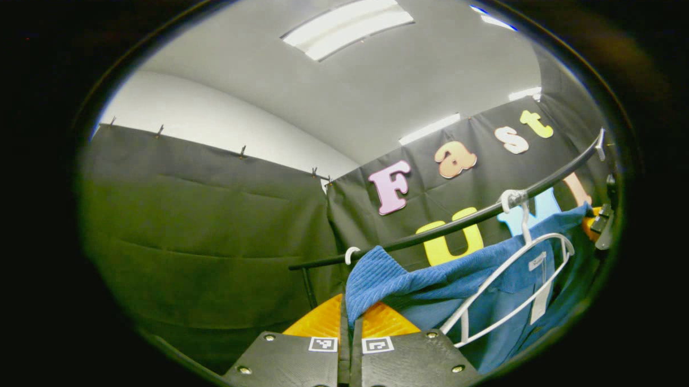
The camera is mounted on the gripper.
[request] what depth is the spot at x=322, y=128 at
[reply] 2.375 metres
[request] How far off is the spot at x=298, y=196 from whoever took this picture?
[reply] 1.167 metres
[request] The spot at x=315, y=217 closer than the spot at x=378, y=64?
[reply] Yes
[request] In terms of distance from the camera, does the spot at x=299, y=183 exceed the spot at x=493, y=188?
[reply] Yes
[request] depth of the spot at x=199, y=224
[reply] 0.609 metres
